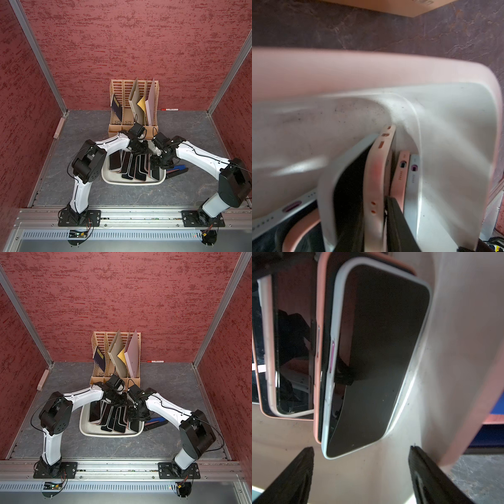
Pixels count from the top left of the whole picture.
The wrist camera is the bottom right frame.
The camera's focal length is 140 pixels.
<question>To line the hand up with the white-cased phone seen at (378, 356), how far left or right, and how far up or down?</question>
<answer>Jog 1.5 cm right and 4.8 cm up.</answer>
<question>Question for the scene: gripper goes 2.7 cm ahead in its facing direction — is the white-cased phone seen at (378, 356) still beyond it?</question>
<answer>yes</answer>
